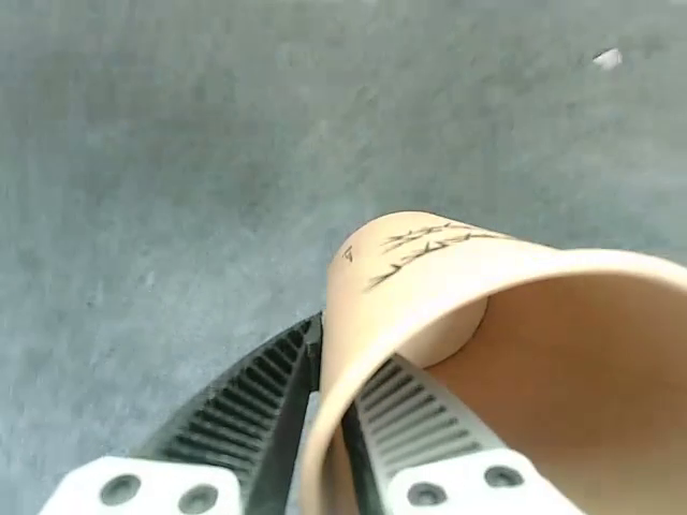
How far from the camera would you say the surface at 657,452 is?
The camera sees the surface at 657,452 at a depth of 116mm.
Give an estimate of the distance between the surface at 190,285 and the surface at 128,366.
Straight-line distance, the surface at 190,285 to the surface at 128,366: 59mm.
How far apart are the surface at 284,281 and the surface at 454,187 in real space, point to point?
The surface at 284,281 and the surface at 454,187 sit about 121mm from each other.
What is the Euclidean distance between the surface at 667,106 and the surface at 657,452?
In the real scene, the surface at 667,106 and the surface at 657,452 are separated by 277mm, point to point.
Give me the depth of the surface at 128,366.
From the lens, the surface at 128,366 is about 290mm away.
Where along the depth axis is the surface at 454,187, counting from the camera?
The surface at 454,187 is at a depth of 304mm.
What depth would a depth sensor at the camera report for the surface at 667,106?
The camera depth at the surface at 667,106 is 311mm.
